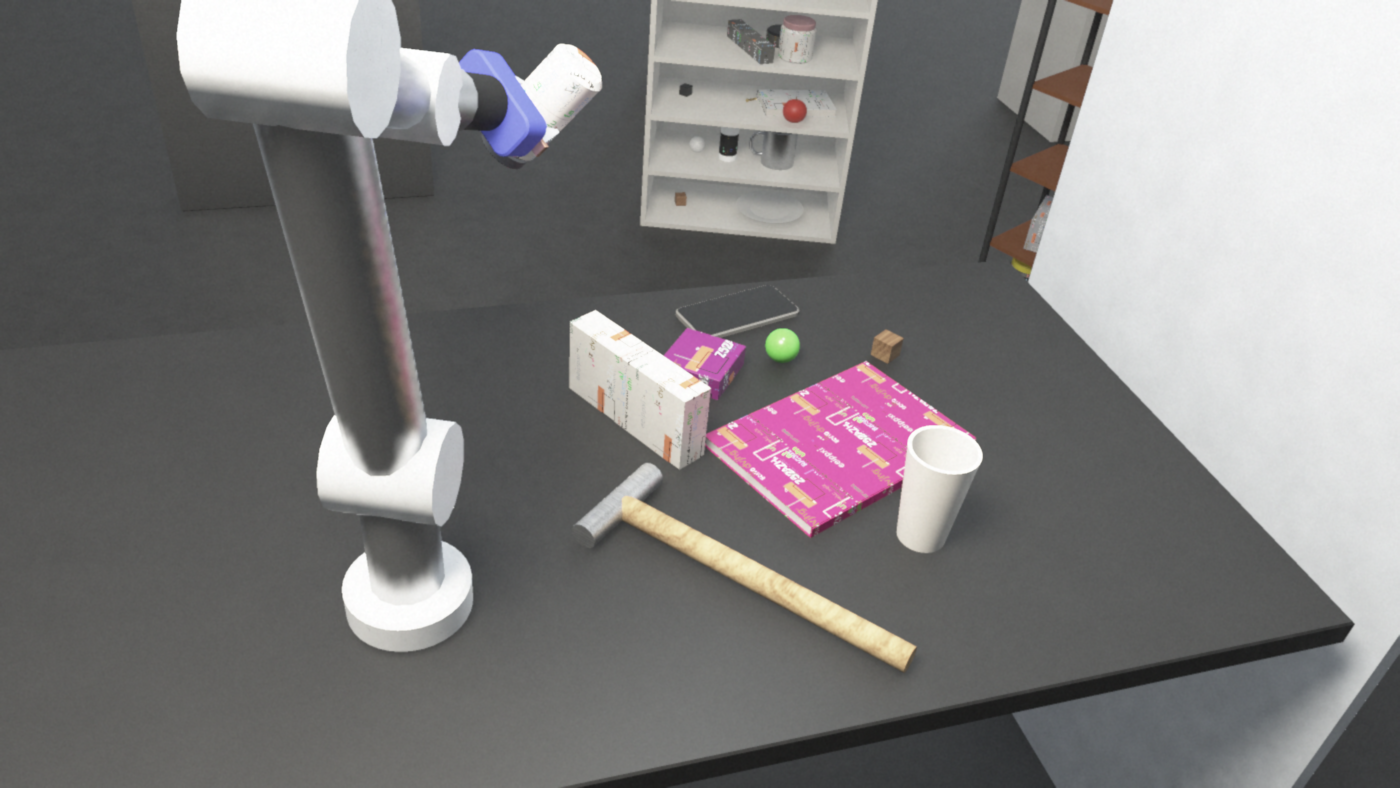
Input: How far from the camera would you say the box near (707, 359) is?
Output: 1.235 metres.
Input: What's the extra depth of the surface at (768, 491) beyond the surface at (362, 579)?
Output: 0.165 metres.
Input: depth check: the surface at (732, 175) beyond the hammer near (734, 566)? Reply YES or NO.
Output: YES.
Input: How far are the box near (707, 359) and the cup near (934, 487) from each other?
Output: 0.338 metres.
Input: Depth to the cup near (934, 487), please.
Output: 0.996 metres.
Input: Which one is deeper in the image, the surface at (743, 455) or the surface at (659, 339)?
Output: The surface at (659, 339).
